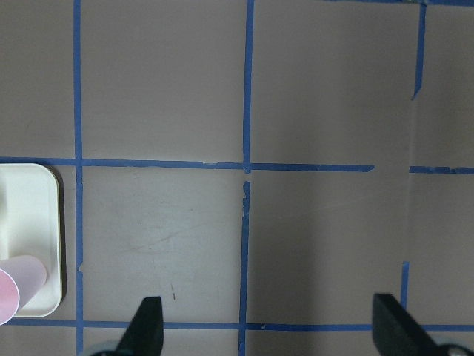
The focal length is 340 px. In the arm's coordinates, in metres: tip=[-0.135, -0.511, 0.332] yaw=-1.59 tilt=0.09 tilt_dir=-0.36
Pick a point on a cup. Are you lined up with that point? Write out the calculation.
Cup: at (24, 274)
Where the gripper would land: (242, 211)
Gap right in the image ≈ -0.287 m
Gap up in the image ≈ -0.068 m
Image right, in the arm's axes = (cos(yaw), sin(yaw)) = (cos(-1.59), sin(-1.59)) = (-0.019, -1.000)
Image up, in the arm's axes = (-sin(yaw), cos(yaw)) = (1.000, -0.019)
Move = gap right × image right + gap up × image up = -0.287 × (-0.019, -1.000) + (-0.068) × (1.000, -0.019) = (-0.063, 0.288) m
Target = tip + move = (-0.135, -0.511) + (-0.063, 0.288) = (-0.198, -0.223) m
Distance to move = √((-0.063)² + 0.288²) = 0.295 m
Lined up (within 0.02 m)? 0.295 ≥ 0.02, so no
